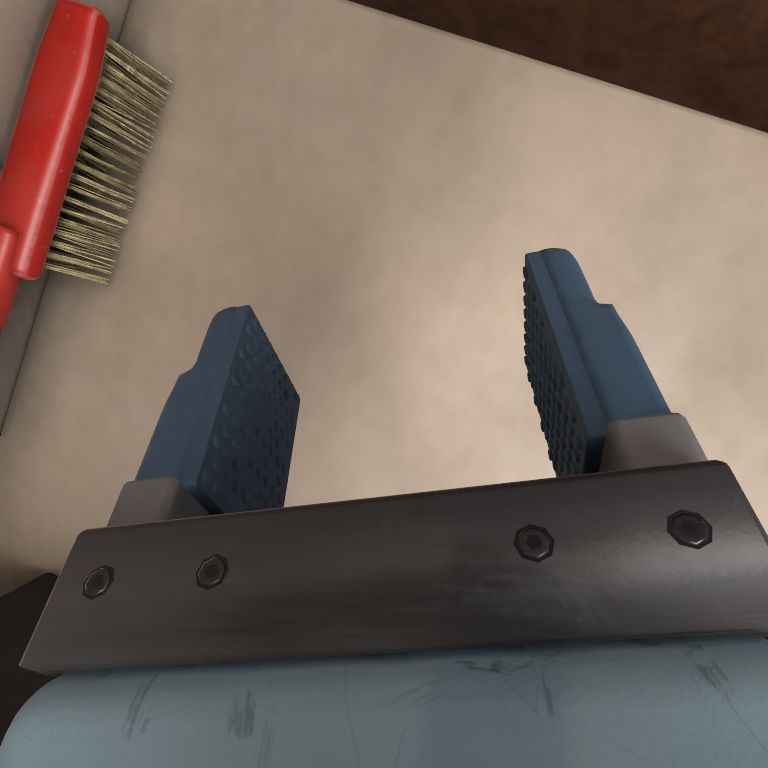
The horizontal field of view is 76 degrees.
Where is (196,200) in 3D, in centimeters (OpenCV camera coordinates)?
(-12.9, -12.6, 33.6)

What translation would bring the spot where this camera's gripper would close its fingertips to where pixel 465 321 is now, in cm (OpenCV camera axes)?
(4.9, -2.7, 18.3)

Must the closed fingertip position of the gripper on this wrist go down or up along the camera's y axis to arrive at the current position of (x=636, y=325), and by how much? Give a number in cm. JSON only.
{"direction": "up", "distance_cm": 2.3}

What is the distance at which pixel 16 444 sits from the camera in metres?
0.369

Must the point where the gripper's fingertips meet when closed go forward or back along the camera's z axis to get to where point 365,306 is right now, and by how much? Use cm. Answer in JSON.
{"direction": "forward", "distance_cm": 19.2}

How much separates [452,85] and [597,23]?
0.125 metres

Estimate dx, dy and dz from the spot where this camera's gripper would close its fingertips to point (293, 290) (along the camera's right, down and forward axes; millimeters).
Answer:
(-64, -50, 199)

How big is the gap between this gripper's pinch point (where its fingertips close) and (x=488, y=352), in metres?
0.193

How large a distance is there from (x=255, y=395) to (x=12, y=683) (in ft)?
0.957

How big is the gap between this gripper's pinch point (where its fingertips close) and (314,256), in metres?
0.214

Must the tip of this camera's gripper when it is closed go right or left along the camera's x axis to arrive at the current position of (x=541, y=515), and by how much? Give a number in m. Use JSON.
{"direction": "right", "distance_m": 0.017}

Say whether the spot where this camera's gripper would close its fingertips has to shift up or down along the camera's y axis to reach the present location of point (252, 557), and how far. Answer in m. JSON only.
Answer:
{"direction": "down", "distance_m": 0.037}

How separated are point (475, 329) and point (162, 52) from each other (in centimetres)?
28.4

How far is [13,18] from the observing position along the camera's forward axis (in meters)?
0.269

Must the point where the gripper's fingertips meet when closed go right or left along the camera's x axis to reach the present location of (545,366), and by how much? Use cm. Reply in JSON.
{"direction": "right", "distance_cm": 3.1}

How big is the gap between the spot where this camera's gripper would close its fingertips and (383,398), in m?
0.196

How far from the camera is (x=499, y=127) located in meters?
0.303

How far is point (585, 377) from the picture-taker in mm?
84

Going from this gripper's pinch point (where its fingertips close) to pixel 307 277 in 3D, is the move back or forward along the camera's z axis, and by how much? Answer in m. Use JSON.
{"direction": "forward", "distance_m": 0.197}

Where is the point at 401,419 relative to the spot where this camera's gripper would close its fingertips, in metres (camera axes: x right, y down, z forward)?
(0.008, 0.036, 0.193)
